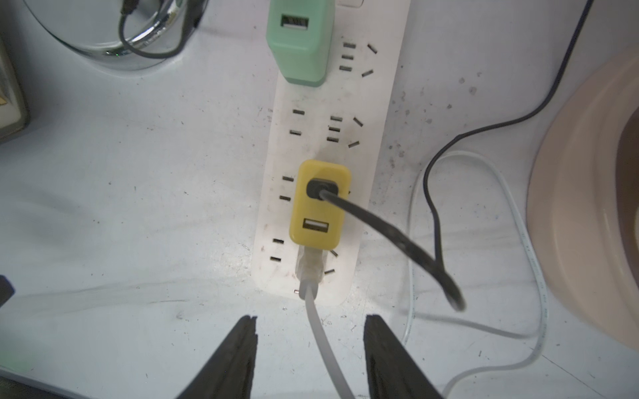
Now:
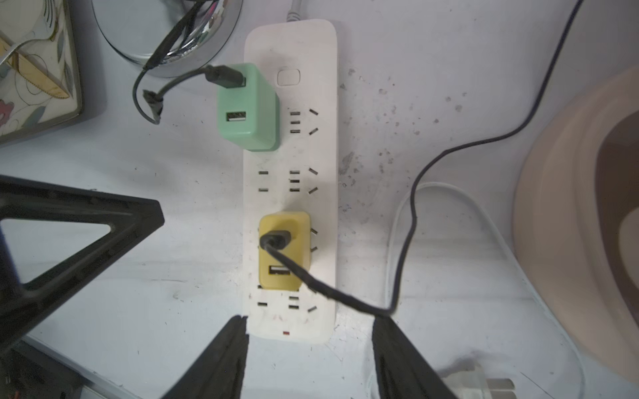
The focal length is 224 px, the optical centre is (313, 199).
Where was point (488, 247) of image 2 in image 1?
[502, 236]
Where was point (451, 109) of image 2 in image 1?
[465, 91]
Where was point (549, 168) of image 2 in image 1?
[570, 154]
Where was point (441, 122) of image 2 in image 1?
[454, 108]
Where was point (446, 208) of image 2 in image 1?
[460, 199]
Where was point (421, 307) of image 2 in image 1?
[437, 299]
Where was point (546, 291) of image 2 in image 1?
[562, 276]
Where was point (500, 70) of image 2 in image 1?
[516, 45]
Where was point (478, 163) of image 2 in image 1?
[493, 150]
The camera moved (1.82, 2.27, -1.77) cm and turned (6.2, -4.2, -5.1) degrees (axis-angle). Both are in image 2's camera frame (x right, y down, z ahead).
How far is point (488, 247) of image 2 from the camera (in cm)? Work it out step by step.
Same point in image 1: (502, 236)
Lens distortion: small
Corrected for the turn = (502, 236) rotated by (-6.2, 4.2, 5.1) degrees = (533, 284)
Parallax in x = 533 − 488 = 45 px
Pixels from centre = 533 − 313 = 220 px
Depth = (focal length × move right − pixels from centre × move ahead) ÷ parallax = (224 × 1.82 − 220 × (-1.77)) ÷ 45 = (407.68 − (-389.4)) ÷ 45 = 797.08 ÷ 45 = 17.7 cm
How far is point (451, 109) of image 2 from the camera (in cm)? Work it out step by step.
Same point in image 1: (465, 91)
Lens distortion: small, but non-square pixels can throw off triangulation
Estimated depth ≈ 18.1 cm
